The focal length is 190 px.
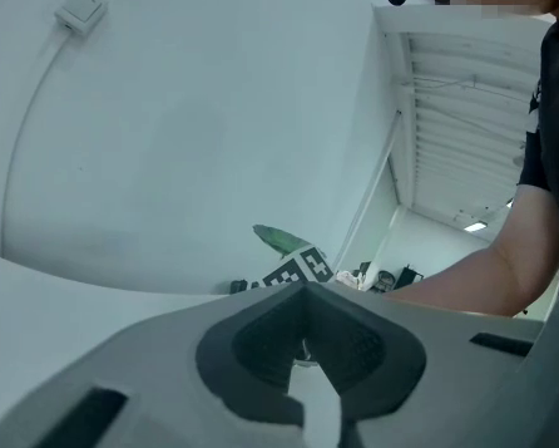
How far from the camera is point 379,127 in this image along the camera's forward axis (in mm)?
1305

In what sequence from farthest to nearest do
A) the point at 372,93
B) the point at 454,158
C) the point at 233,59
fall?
the point at 454,158 > the point at 372,93 > the point at 233,59

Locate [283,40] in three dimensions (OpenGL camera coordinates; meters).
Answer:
(-0.002, 0.613, -0.461)

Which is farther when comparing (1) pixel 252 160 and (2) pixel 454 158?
(2) pixel 454 158

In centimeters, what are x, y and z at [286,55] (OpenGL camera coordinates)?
(1.0, 57.7, -49.9)

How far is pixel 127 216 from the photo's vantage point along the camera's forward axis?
0.435 metres

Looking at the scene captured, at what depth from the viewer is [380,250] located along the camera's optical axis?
4.580 m

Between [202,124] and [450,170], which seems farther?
[450,170]

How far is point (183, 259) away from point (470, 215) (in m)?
5.317

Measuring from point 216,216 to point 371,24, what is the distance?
139.2cm

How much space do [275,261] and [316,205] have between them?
15.42 inches

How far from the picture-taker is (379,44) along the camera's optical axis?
0.813m

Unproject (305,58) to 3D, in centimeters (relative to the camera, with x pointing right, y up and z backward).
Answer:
(8.5, 62.8, -54.9)

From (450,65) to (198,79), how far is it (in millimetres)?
1850

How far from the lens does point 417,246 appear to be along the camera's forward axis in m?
4.302

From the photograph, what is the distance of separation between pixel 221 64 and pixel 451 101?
6.788ft

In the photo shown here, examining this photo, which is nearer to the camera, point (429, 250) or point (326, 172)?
point (326, 172)

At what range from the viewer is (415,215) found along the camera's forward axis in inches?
174.29

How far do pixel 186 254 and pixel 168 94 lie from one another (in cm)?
47.6

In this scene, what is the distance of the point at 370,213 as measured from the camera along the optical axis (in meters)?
2.646

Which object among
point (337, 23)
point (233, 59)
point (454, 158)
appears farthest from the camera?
point (454, 158)

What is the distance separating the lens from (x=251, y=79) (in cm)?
47.7

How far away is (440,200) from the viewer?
11.237ft
